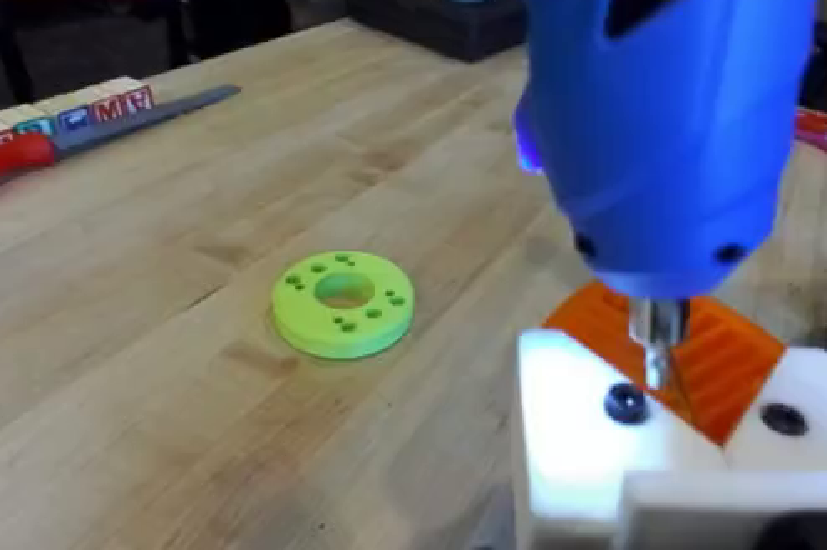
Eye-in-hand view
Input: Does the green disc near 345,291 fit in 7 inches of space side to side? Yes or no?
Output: yes
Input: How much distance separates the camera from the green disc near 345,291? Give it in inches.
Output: 16.1 inches
